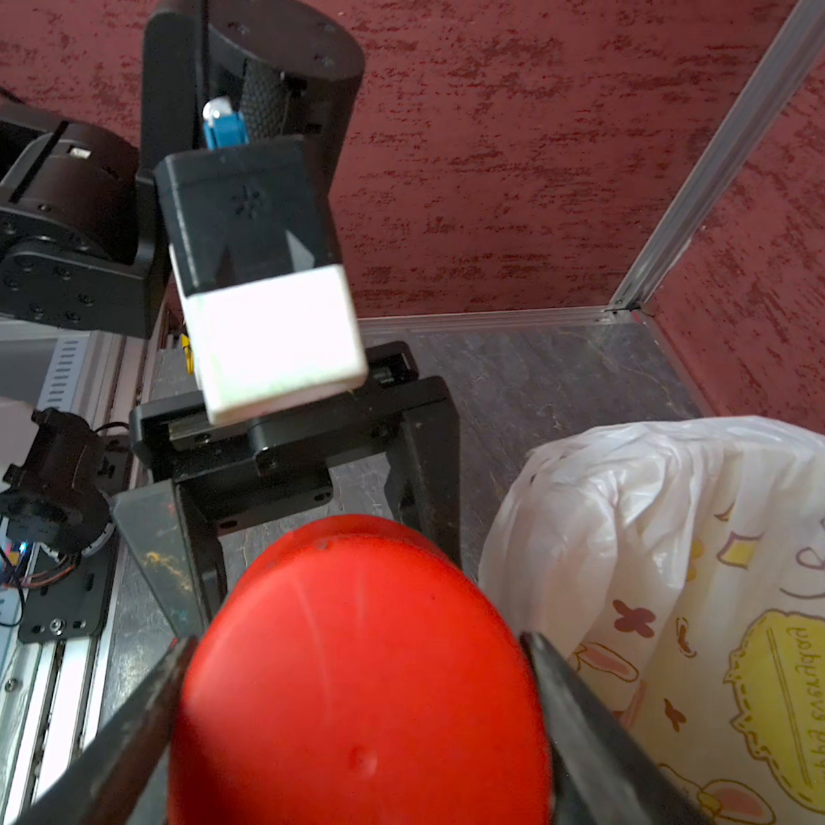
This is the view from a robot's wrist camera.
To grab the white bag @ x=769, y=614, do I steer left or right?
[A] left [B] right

B

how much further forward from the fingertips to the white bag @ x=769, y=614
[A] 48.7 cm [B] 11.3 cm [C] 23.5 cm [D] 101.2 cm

B

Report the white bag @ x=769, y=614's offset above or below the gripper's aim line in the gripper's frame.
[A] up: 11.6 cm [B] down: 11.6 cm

B

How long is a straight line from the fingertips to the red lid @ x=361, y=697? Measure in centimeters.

2.2 cm.

